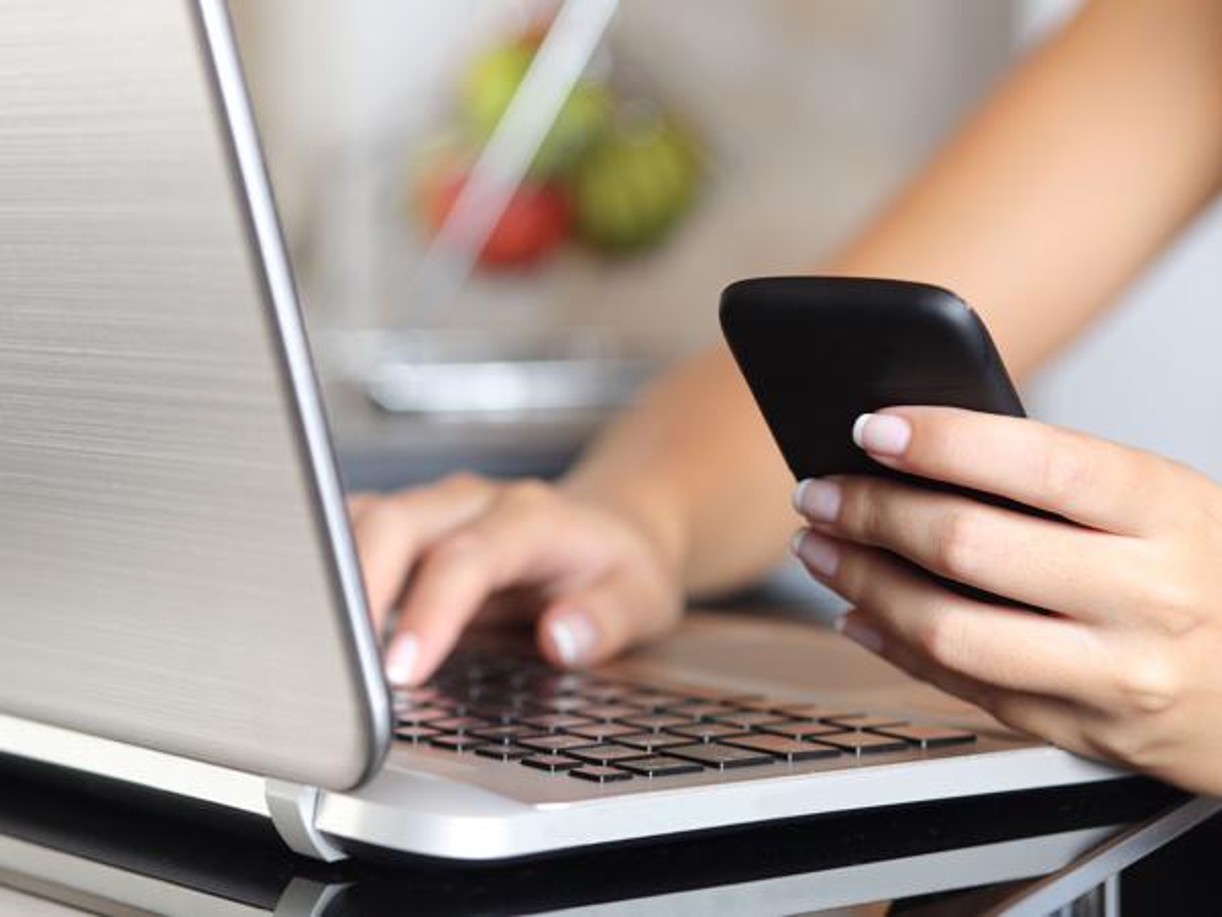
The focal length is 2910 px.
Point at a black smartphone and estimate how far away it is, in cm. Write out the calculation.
Location: (860, 367)
Edges: (721, 327), (1023, 412)
Apparent size = sqrt((1023 - 721)^2 + (412 - 327)^2) = 314 px
True size: about 6.2 cm
Distance from the camera = focal length * true size / apparent size = 2910 * 6.2 / 314 = 57.5 cm
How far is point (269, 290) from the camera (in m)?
0.481
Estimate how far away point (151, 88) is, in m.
0.490
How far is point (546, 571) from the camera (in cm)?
83.8
